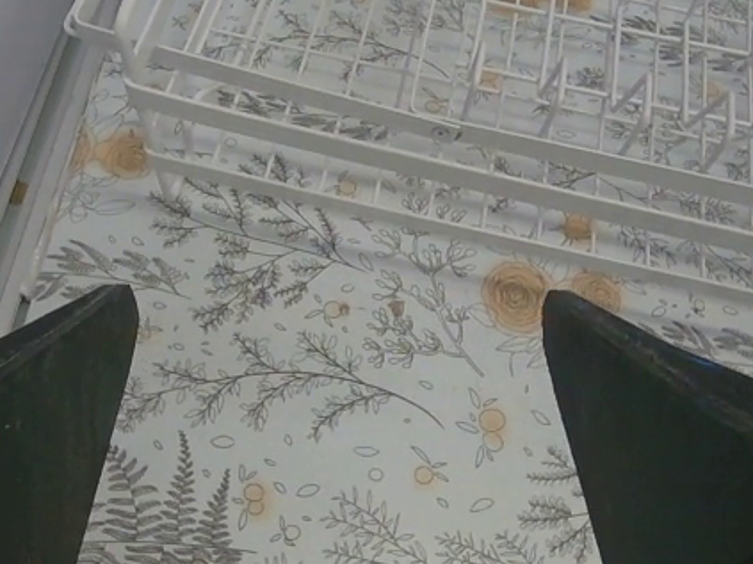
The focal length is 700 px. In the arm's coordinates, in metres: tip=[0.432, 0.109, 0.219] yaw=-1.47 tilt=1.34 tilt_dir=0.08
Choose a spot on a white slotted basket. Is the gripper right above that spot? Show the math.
White slotted basket: pixel (675, 114)
Where the gripper would land: (308, 447)
Gap right in the picture ≈ 0.213 m
Gap up in the picture ≈ 0.192 m
Picture right, in the arm's axes = (cos(yaw), sin(yaw)) = (cos(-1.47), sin(-1.47)) = (0.101, -0.995)
Picture up, in the arm's axes = (-sin(yaw), cos(yaw)) = (0.995, 0.101)
Move = gap right × picture right + gap up × picture up = 0.213 × (0.101, -0.995) + 0.192 × (0.995, 0.101) = (0.213, -0.193) m
New position = tip + move = (0.432, 0.109) + (0.213, -0.193) = (0.645, -0.084) m
Distance to move = √(0.213² + (-0.193)²) = 0.287 m
Lined up (within 0.02 m)? 0.287 ≥ 0.02, so no
